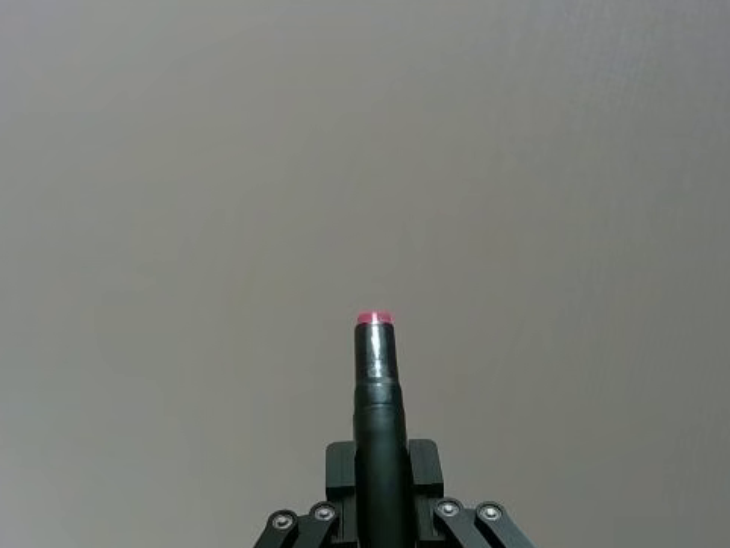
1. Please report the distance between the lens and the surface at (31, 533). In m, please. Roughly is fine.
0.38 meters
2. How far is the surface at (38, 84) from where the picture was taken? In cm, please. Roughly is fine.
38 centimeters
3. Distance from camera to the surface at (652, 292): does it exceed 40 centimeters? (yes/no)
No
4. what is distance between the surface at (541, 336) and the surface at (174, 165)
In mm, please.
218 millimeters
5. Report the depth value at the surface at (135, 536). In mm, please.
346 millimeters
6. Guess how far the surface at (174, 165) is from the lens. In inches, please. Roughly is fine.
13 inches
